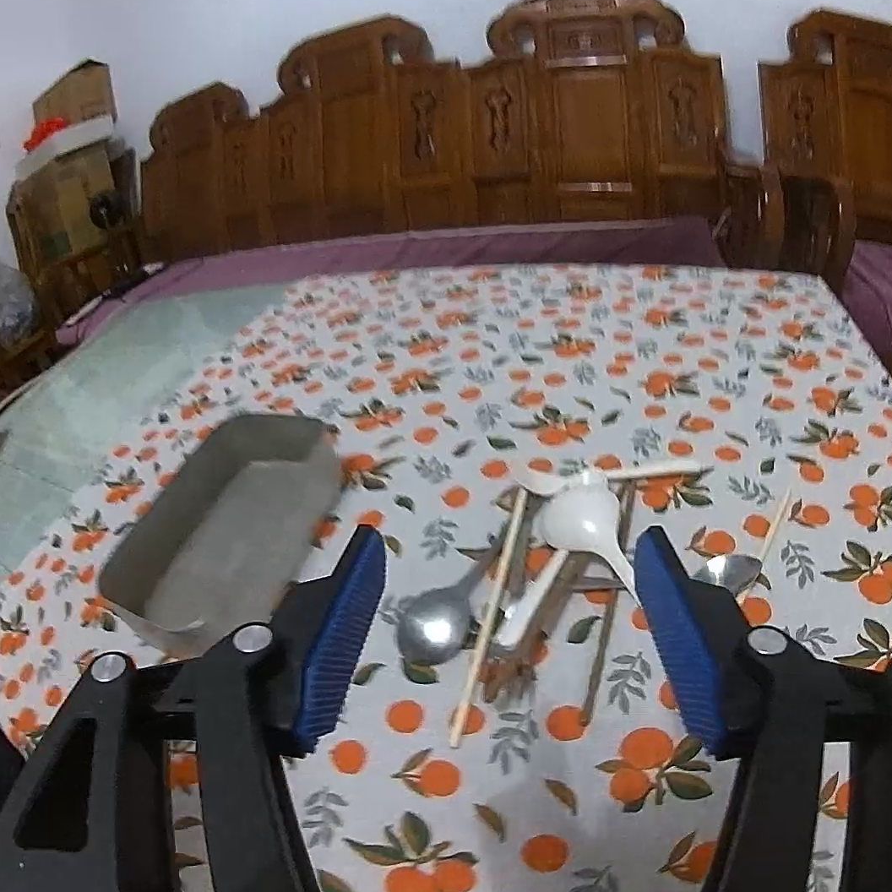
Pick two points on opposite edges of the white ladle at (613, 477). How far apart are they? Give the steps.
Real size: about 13.8 cm
Opposite edges: (520, 484), (700, 472)
Apparent size = sqrt((700 - 520)^2 + (484 - 472)^2) = 180 px
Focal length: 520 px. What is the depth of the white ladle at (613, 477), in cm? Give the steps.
Distance = focal length * real size / apparent size = 520 * 13.8 / 180 = 39.9 cm
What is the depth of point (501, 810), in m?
0.200
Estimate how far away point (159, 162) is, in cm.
152.9
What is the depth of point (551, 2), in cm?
106.4
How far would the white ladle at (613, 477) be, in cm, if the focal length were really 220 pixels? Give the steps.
Distance = focal length * real size / apparent size = 220 * 13.8 / 180 = 16.9 cm
